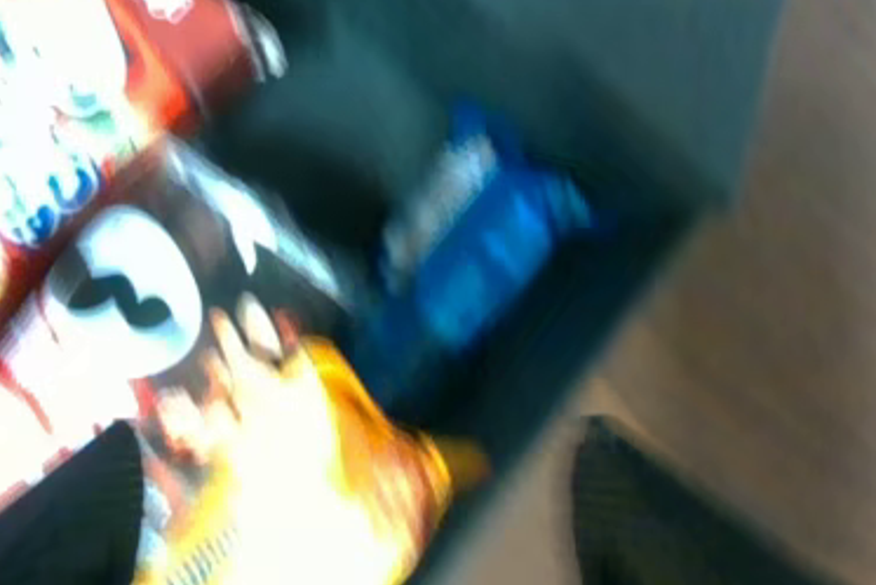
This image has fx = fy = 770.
the packet located at (x=81, y=48) from gripper fingertips - 5.3 inches.
